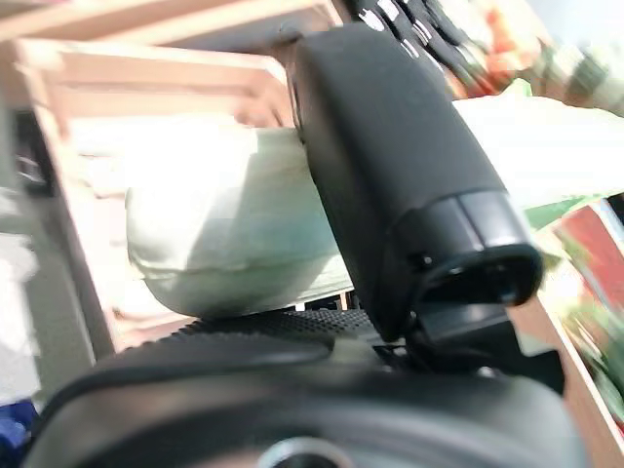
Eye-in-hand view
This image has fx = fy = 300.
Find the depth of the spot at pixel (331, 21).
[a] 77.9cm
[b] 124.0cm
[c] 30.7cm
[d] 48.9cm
d

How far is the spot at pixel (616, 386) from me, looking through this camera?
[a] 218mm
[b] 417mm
b

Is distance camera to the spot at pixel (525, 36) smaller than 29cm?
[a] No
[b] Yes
a

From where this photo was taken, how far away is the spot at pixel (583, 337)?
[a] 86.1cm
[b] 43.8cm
b

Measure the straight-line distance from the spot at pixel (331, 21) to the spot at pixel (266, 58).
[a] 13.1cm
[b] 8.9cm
a

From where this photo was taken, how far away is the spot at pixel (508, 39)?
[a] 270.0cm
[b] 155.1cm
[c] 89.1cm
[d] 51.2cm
d

